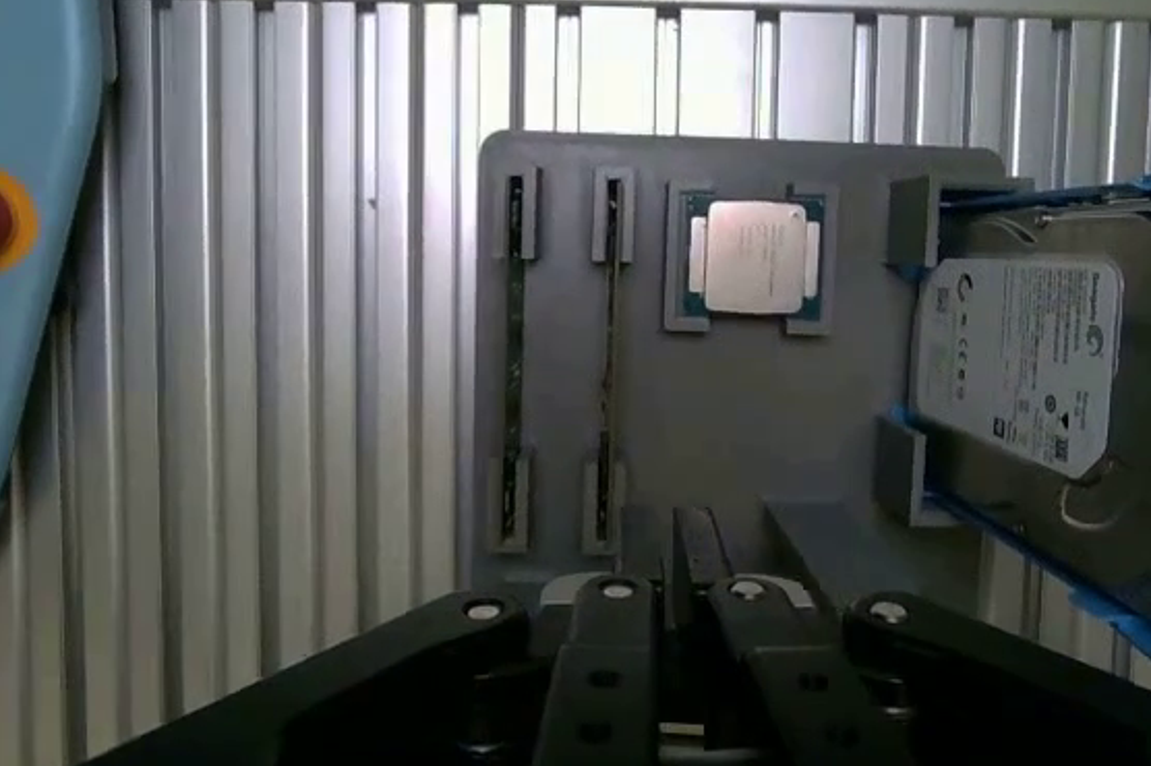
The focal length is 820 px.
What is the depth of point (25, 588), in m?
0.332
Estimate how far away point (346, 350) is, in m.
0.330
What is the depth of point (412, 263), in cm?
32.9
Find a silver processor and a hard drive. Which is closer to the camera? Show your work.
Silver processor: at (752, 257), depth: about 30.8 cm
Hard drive: at (1052, 388), depth: about 22.8 cm
Comparison: 22.8 < 30.8
Closer to the camera: hard drive
